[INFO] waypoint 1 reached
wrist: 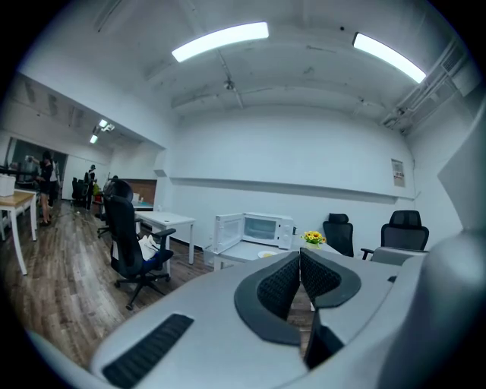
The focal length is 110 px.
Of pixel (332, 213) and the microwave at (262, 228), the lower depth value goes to the microwave at (262, 228).
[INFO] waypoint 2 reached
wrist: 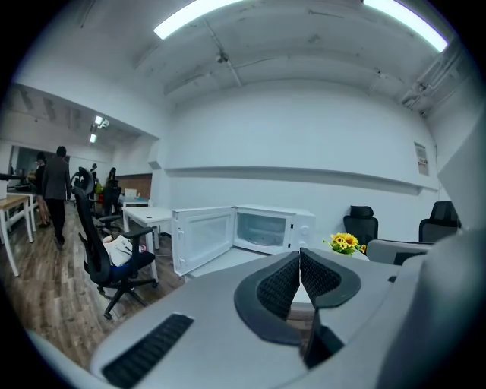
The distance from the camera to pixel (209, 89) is 6.0 ft.
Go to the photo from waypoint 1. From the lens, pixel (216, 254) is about 2.3 ft away.
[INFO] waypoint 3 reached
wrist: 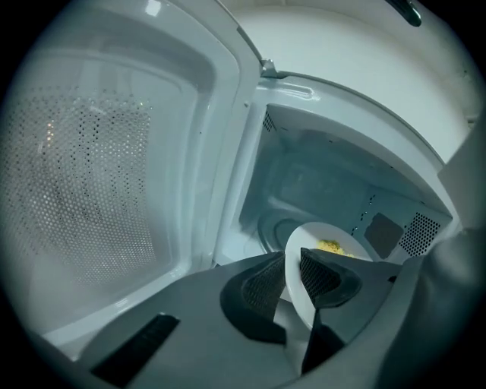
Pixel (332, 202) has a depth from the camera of 1.0 ft.
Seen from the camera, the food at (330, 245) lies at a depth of 0.4 ft.
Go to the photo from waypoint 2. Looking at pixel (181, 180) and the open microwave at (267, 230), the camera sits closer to the open microwave at (267, 230).
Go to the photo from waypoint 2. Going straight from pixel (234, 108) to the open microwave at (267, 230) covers 6.5 ft.
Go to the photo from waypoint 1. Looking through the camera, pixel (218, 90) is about 6.0 ft away.
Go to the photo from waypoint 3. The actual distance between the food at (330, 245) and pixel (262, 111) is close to 0.6 ft.
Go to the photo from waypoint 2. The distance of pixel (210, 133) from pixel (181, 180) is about 3.6 ft.
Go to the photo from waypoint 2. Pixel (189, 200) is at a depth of 6.8 ft.
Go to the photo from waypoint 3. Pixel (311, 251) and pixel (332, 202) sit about 1.0 ft from each other.
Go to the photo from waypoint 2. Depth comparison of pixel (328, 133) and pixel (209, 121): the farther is pixel (209, 121).
